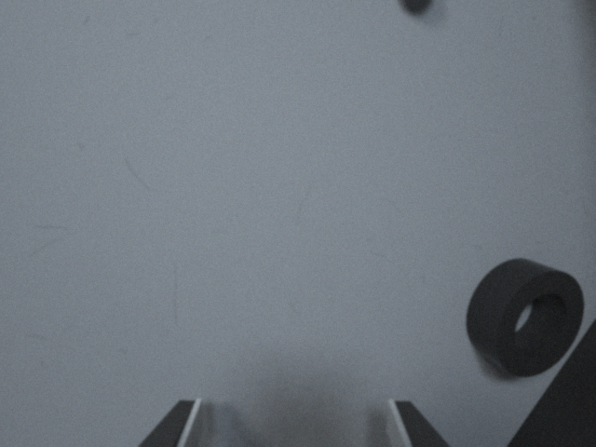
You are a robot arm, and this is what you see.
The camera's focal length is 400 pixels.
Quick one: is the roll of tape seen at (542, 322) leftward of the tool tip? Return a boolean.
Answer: False
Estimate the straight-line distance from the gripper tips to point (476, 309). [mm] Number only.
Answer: 101
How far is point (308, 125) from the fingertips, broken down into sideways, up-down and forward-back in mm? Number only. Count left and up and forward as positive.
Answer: (-5, +103, +22)
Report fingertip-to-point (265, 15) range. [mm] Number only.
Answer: 139
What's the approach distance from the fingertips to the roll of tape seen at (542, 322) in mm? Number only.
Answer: 60
